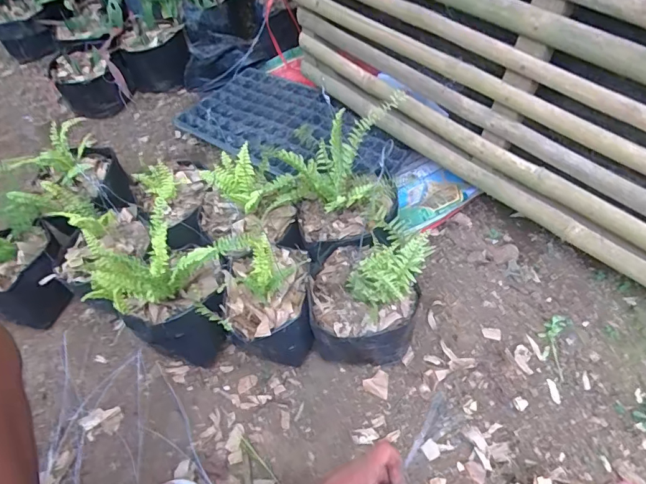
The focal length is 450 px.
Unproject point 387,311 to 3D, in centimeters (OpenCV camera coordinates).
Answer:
(8.6, 9.3, 59.9)

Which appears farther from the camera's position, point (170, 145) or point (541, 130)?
point (170, 145)

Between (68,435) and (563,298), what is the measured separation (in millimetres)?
824

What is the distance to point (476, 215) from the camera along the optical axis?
880 millimetres

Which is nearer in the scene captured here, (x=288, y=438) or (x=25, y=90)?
(x=288, y=438)

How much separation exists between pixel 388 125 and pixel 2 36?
132.2cm

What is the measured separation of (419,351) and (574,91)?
1.408 feet

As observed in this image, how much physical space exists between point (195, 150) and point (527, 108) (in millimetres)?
729

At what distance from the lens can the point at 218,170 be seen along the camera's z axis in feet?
2.46

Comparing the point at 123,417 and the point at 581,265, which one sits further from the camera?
the point at 581,265

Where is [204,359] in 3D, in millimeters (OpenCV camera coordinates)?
(-192, 191, 724)

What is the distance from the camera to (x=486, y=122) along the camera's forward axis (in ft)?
2.37

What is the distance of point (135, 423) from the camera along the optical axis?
2.188 feet

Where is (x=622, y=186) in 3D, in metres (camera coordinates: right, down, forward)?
(0.424, -0.078, 0.632)

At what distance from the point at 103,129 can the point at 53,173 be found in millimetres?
400

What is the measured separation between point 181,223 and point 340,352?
34.8cm

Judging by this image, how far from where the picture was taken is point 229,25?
4.324ft

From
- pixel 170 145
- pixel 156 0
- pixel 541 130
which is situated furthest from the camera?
pixel 156 0

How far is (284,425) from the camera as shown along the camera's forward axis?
2.130 ft

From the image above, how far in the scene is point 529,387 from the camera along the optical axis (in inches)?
25.84

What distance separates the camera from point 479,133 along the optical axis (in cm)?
77.3

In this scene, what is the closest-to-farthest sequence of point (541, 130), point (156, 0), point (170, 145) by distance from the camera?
point (541, 130) < point (170, 145) < point (156, 0)

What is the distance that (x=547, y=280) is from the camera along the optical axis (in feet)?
2.61
